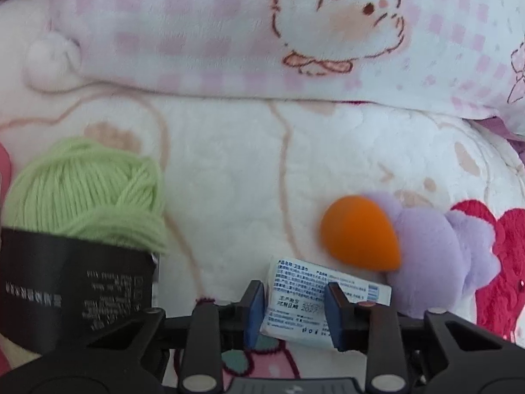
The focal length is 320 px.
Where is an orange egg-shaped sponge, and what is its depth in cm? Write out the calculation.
Pixel: (358, 233)
Opposite edges: (319, 233), (395, 233)
Apparent span = 395 - 319 = 76 px
Physical span: about 4.4 cm
Depth = focal length * physical span / apparent span = 320 * 4.4 / 76 = 18.5 cm
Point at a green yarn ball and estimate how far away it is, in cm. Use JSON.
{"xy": [86, 195], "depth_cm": 9.5}
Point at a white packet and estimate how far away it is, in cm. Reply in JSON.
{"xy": [311, 283], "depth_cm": 14.8}
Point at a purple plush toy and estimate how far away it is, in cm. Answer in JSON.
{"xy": [432, 251], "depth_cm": 18.5}
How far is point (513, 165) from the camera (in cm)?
29.6
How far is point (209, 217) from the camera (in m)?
0.172
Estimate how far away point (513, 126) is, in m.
0.302
